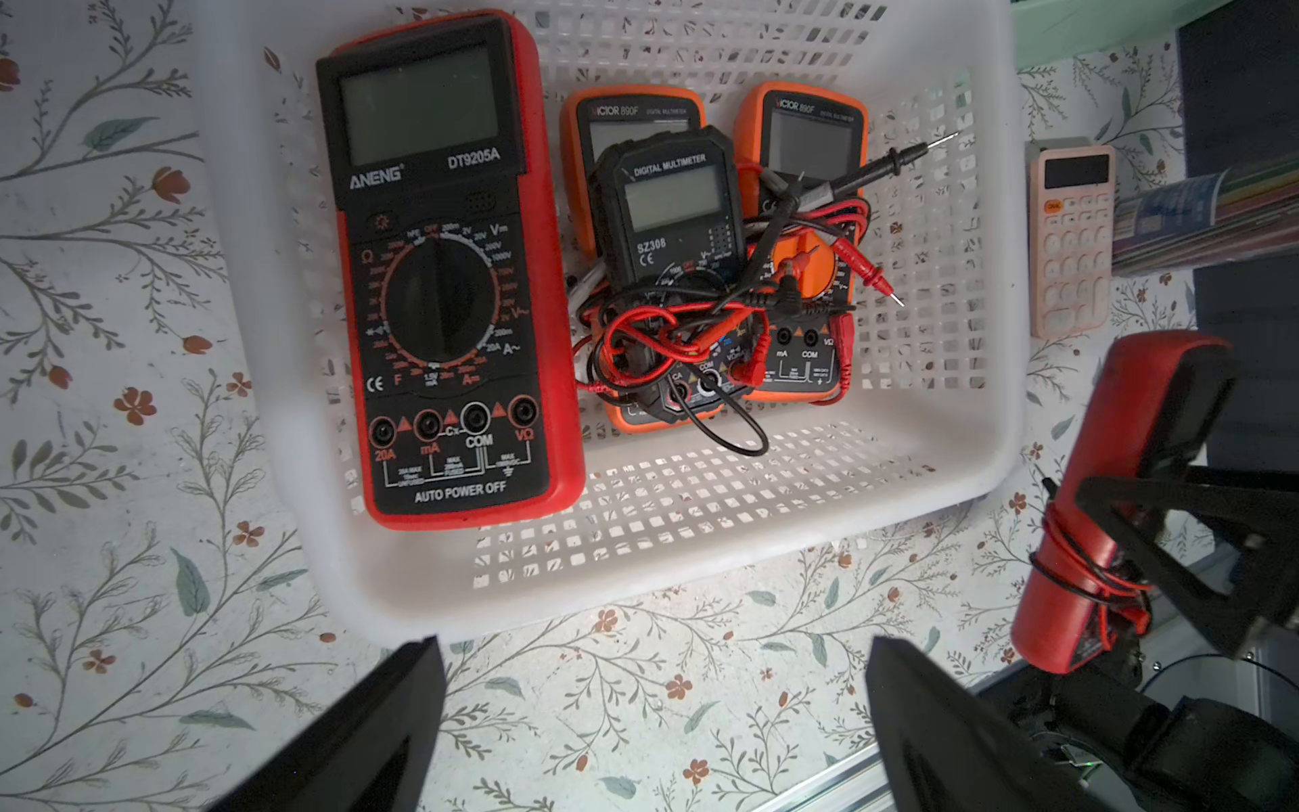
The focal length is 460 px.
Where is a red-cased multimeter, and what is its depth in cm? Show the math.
Location: (430, 91)
Edges: (344, 283), (560, 259)
Apparent size = sqrt((560 - 344)^2 + (283 - 259)^2) = 217 px
True size: about 8.5 cm
Depth = focal length * true size / apparent size = 460 * 8.5 / 217 = 18.0 cm
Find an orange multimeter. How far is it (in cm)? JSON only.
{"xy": [800, 128], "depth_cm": 26.8}
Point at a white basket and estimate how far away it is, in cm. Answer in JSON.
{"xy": [682, 511], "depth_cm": 23.7}
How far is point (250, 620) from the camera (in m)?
0.249
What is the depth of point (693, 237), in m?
0.206
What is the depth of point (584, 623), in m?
0.300
